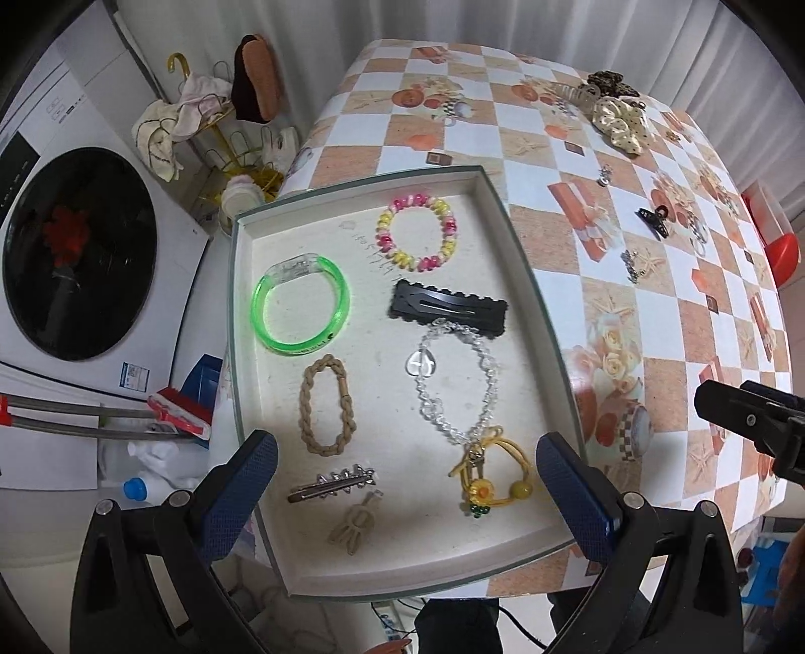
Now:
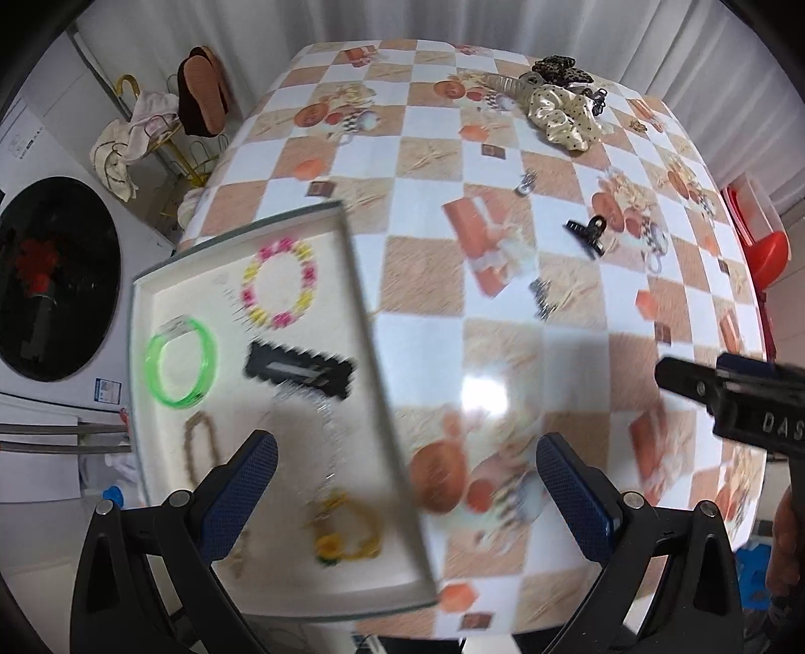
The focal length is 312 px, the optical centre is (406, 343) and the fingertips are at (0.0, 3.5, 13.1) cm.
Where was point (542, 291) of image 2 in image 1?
[630, 260]
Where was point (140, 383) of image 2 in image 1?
[242, 328]
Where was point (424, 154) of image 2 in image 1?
[521, 144]
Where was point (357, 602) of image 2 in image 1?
[500, 555]
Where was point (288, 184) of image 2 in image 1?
[404, 151]
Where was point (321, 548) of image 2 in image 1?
[473, 494]
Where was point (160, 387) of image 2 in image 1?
[269, 332]
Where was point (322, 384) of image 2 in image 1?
[478, 321]
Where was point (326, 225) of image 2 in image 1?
[459, 188]
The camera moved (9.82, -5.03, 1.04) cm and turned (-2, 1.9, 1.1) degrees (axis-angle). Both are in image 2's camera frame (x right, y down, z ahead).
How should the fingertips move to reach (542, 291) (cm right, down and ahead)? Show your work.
Same point in image 1: (630, 260)
Lens distortion: too large to triangulate
Estimated depth ≈ 23.0 cm
Right of the camera ≈ 10.9 cm
Down from the camera ≈ -4.2 cm
From the fingertips = (right, down, depth) − fingertips = (10.9, -4.2, 23.0) − (0.0, 3.5, 13.1) = (10.9, -7.7, 9.9) cm
Between the fingers? no
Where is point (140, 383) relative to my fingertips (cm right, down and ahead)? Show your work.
Same point in image 1: (242, 328)
Lens distortion: too large to triangulate
Estimated depth ≈ 18.8 cm
Right of the camera ≈ -22.3 cm
Down from the camera ≈ 3.3 cm
From the fingertips = (right, down, depth) − fingertips = (-22.3, 3.3, 18.8) − (0.0, 3.5, 13.1) = (-22.3, -0.2, 5.7) cm
Between the fingers? no
